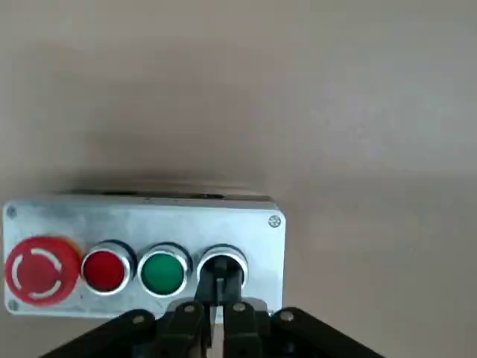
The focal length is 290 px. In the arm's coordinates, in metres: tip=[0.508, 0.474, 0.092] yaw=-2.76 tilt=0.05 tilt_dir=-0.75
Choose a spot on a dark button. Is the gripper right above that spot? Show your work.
Dark button: at (221, 267)
Spot straight below the gripper: (231, 240)
Error right in the picture ≈ -0.001 m
Error up in the picture ≈ 0.008 m (as if seen from straight overhead; perspective puts the point's pixel below the landing spot)
Picture right, in the arm's axes = (cos(yaw), sin(yaw)) = (cos(-2.76), sin(-2.76)) = (-0.928, -0.372)
Picture up, in the arm's axes = (-sin(yaw), cos(yaw)) = (0.372, -0.928)
Move = error right × picture right + error up × picture up = -0.001 × (-0.928, -0.372) + 0.008 × (0.372, -0.928) = (0.004, -0.007) m
New position = tip + move = (0.508, 0.474) + (0.004, -0.007) = (0.512, 0.467) m
Distance to move = √(0.004² + (-0.007)²) = 0.008 m
Lined up (within 0.02 m)? 0.008 < 0.02, so yes
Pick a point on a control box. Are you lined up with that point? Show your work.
Control box: at (142, 257)
Spot straight below the gripper: (231, 240)
Error right in the picture ≈ -0.045 m
Error up in the picture ≈ 0.012 m (as if seen from straight overhead; perspective puts the point's pixel below the landing spot)
Picture right, in the arm's axes = (cos(yaw), sin(yaw)) = (cos(-2.76), sin(-2.76)) = (-0.928, -0.372)
Picture up, in the arm's axes = (-sin(yaw), cos(yaw)) = (0.372, -0.928)
Move = error right × picture right + error up × picture up = -0.045 × (-0.928, -0.372) + 0.012 × (0.372, -0.928) = (0.046, 0.006) m
New position = tip + move = (0.508, 0.474) + (0.046, 0.006) = (0.554, 0.480) m
Distance to move = √(0.046² + 0.006²) = 0.046 m
Lined up (within 0.02 m)? 0.046 ≥ 0.02, so no
